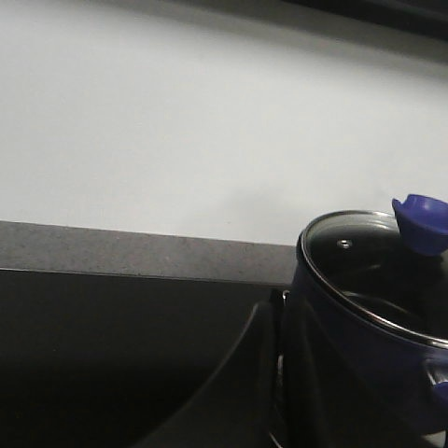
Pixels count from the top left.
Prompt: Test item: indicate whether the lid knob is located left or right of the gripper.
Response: Easy: right.

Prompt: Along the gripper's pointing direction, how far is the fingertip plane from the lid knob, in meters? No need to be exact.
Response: That'd be 0.18 m.

